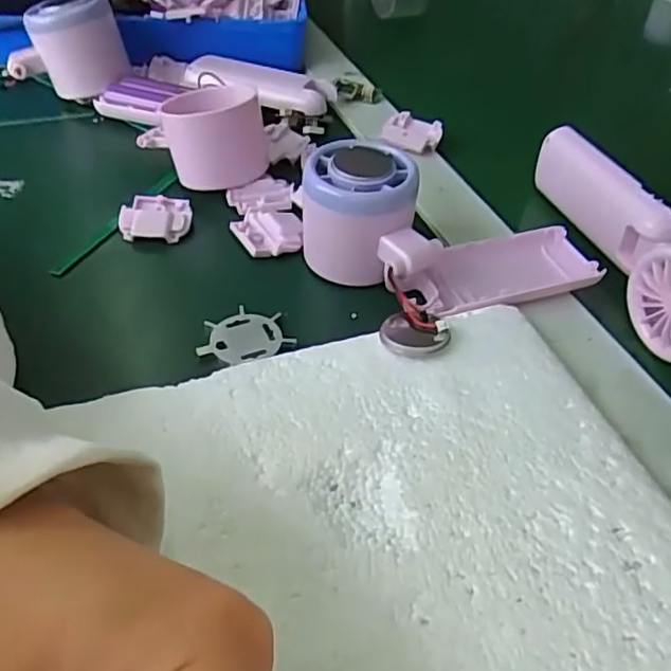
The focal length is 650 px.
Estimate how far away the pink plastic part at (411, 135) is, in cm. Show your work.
Edges: (384, 124), (440, 141)
Physical size ~ 3.9 cm
Size in pixels = sqrt((440 - 384)**2 + (141 - 124)**2) = 59 px
Distance = focal length * physical size / size in pixels = 650 * 3.9 / 59 = 43.0 cm
